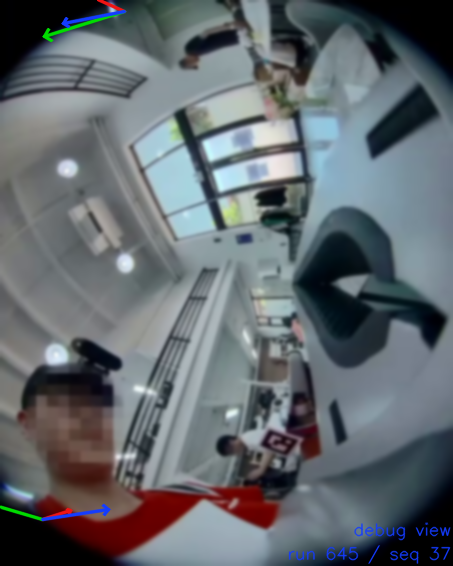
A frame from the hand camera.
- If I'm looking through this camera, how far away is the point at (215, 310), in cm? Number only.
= 315
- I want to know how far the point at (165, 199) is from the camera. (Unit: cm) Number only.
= 365
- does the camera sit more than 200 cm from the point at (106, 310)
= Yes
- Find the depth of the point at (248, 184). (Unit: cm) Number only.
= 295
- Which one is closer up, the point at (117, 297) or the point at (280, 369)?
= point at (117, 297)
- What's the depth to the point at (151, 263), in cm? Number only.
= 496
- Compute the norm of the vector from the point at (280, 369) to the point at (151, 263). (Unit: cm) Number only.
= 785
